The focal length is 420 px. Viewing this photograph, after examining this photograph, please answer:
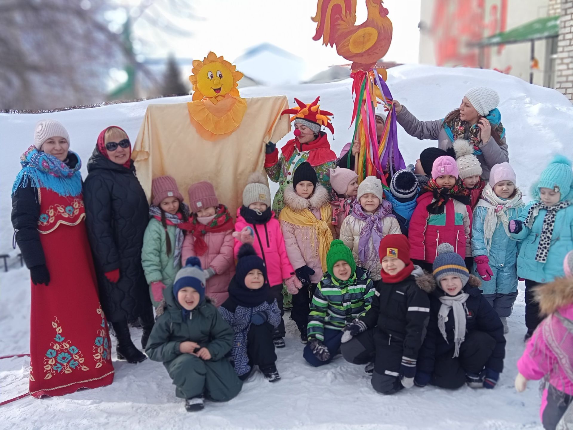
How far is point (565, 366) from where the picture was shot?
78.4 inches

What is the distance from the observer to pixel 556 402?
6.89 ft

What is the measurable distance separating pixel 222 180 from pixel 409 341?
84.2 inches

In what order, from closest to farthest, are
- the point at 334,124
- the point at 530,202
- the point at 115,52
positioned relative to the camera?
the point at 530,202, the point at 115,52, the point at 334,124

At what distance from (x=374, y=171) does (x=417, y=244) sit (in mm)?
762

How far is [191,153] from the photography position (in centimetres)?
383

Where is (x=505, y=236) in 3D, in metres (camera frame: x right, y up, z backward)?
(1.74, -0.17, -3.36)

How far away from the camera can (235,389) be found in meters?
2.88

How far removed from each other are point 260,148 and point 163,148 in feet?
2.85

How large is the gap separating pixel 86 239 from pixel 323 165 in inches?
80.2

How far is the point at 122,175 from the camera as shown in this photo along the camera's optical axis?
3.22 meters

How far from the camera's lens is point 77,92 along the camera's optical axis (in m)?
4.20

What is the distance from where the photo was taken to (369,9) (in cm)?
363

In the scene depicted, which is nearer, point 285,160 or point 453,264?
point 453,264

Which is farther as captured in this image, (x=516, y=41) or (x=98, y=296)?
(x=516, y=41)

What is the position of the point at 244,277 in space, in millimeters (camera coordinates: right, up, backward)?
(-309, -459, -3109)

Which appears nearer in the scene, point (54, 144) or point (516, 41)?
point (54, 144)

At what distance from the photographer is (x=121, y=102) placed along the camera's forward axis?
7695 mm

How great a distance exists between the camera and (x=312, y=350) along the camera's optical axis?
3.20 m

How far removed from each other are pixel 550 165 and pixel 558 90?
988 cm

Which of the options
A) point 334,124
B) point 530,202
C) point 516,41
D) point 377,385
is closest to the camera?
point 377,385

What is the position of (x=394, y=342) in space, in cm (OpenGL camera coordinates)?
(75, -88, -290)

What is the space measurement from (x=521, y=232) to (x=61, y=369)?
11.8 ft
